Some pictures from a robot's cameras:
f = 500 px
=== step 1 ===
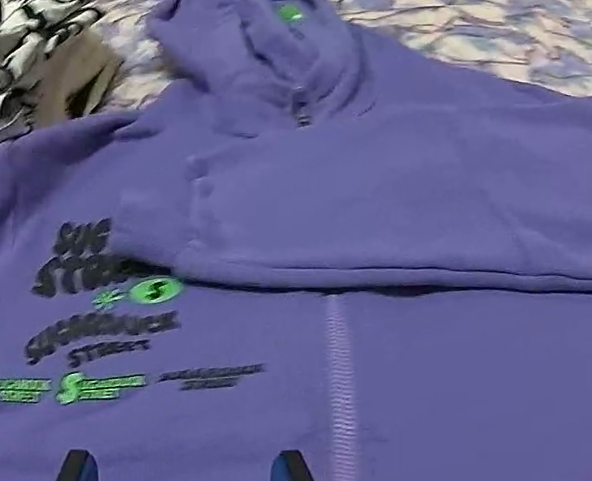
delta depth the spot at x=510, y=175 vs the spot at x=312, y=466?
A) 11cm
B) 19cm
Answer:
A
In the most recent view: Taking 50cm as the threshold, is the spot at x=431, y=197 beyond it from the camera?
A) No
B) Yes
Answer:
A
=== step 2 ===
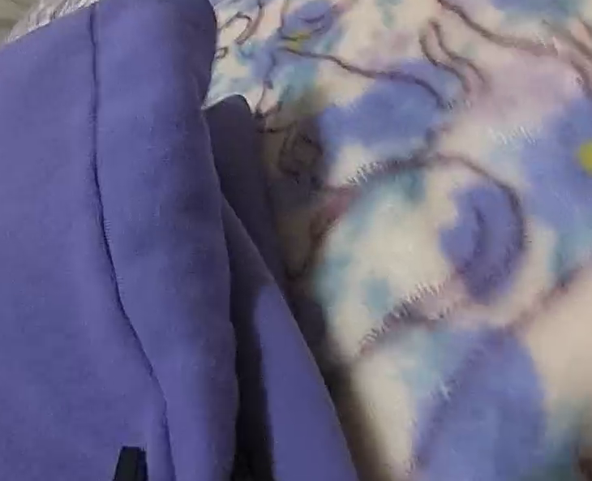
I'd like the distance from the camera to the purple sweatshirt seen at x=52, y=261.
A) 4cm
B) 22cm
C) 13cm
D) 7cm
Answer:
C
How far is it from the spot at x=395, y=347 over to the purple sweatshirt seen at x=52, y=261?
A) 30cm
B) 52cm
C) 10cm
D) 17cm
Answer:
C
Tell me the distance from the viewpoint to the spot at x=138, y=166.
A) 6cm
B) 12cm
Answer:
B
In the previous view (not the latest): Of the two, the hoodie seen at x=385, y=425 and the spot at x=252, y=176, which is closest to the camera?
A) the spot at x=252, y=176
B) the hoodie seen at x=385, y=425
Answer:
B
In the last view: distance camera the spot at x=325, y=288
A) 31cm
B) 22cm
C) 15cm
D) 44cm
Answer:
C
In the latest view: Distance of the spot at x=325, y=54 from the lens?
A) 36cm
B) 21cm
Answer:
B
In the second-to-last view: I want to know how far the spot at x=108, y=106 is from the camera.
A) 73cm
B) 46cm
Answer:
B
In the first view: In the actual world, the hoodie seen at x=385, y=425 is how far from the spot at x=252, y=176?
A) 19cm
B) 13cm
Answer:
A
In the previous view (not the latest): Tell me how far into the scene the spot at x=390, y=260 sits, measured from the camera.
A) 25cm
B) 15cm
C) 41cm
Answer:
A
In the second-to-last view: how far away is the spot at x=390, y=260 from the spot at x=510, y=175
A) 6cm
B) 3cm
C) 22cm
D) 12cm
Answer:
D
